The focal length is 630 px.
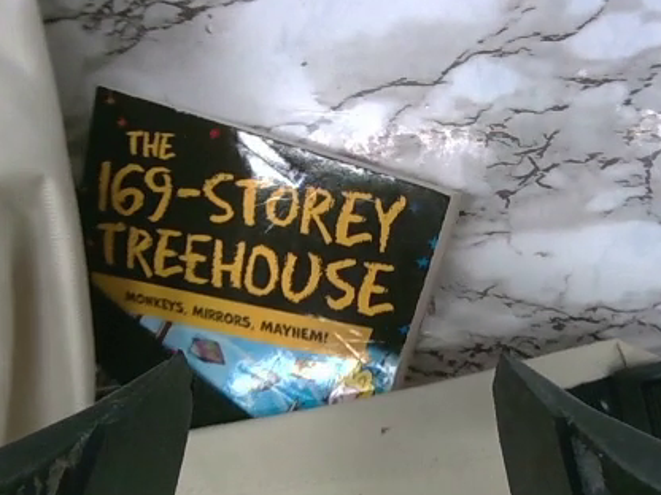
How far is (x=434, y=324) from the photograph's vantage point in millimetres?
205

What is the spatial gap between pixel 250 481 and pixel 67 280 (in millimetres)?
89

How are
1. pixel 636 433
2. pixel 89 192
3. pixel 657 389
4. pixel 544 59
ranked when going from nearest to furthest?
pixel 636 433 → pixel 657 389 → pixel 544 59 → pixel 89 192

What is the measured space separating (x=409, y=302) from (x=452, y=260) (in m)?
0.025

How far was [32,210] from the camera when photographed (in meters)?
0.168

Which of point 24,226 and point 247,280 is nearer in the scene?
point 24,226

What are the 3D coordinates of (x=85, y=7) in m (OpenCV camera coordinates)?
(-0.089, -0.087, 0.239)

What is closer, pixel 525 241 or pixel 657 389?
pixel 657 389

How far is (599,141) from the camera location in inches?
7.12

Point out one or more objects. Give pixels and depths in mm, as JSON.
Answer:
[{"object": "beige strap", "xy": [363, 457], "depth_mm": 193}, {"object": "Treehouse book", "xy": [267, 251], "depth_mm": 200}]

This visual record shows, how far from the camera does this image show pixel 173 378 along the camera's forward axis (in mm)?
138

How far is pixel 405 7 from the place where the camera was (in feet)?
0.646

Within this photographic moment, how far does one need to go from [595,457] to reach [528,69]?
0.438 feet

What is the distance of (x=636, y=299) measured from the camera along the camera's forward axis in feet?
0.595

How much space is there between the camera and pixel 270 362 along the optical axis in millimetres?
204

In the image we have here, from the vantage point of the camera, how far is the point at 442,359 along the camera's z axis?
0.673 feet

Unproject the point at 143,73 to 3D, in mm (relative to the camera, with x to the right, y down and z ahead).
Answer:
(-67, -62, 233)

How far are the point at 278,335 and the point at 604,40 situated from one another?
5.19 inches
